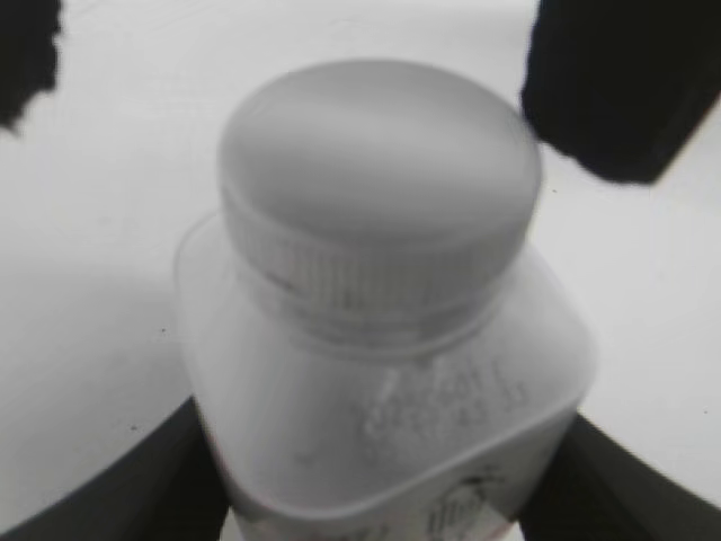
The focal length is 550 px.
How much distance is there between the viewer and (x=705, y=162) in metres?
0.221

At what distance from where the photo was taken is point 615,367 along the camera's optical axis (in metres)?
0.162

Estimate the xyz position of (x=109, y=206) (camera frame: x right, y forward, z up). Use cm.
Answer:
(-9.1, 20.2, 1.6)

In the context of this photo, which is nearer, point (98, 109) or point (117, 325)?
point (117, 325)

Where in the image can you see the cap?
[377,169]

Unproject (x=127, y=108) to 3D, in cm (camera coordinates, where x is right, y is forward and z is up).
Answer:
(-9.9, 23.8, 6.1)

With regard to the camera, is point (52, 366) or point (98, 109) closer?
point (52, 366)

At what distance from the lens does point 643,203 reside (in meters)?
0.204

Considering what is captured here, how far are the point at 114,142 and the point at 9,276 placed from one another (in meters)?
0.069

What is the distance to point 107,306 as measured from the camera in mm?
176

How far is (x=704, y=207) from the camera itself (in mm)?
205

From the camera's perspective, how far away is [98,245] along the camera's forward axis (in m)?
0.191

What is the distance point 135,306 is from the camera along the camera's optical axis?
0.175m

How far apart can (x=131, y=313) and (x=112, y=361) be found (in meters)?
0.016

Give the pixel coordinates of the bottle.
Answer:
(384, 416)

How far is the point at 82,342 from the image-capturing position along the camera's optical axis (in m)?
0.167

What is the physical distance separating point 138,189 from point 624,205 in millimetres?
179

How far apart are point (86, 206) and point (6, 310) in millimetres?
46
